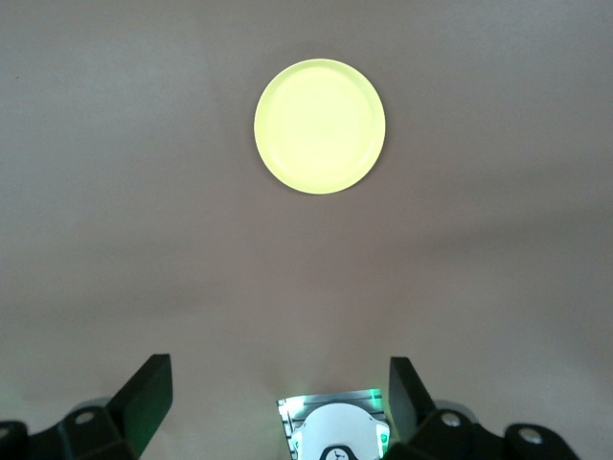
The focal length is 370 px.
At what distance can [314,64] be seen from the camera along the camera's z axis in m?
0.502

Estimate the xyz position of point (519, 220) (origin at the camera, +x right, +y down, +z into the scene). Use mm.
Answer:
(325, -16, 567)

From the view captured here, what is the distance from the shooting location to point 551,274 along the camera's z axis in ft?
1.945

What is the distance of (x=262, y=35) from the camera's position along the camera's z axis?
19.77 inches

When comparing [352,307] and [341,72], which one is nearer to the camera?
[341,72]

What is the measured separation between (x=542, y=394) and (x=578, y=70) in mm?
544

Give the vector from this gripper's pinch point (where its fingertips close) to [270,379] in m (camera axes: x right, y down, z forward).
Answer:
(-0.060, 0.213, 0.519)

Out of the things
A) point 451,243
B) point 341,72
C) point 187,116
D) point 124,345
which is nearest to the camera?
point 341,72

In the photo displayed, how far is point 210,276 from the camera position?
62.1 centimetres

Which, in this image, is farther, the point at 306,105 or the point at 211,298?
the point at 211,298

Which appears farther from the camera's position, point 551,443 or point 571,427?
point 571,427

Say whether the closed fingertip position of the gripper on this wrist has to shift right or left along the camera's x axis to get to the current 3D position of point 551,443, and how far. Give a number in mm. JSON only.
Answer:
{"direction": "right", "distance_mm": 72}

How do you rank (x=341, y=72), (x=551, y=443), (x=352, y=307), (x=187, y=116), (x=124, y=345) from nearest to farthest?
(x=551, y=443) → (x=341, y=72) → (x=187, y=116) → (x=352, y=307) → (x=124, y=345)

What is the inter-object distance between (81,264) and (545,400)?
33.73 inches

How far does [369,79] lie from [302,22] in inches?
4.61

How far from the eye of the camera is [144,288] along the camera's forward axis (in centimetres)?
63.4

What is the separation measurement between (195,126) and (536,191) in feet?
1.696

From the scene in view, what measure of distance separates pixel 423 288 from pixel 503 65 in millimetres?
347

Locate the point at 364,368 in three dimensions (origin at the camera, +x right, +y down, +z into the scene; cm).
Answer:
(10.0, 24.7, 66.6)

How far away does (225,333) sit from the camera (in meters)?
0.656

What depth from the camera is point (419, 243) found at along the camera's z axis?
587mm

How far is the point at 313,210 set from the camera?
57.8 cm

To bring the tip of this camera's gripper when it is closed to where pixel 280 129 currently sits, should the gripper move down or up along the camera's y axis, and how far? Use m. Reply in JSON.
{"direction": "up", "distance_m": 0.207}

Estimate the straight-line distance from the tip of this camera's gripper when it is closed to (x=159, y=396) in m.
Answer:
0.052

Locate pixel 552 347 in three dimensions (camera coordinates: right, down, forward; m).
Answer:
(0.421, 0.201, 0.635)

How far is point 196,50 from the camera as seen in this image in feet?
1.677

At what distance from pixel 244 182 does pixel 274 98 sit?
132mm
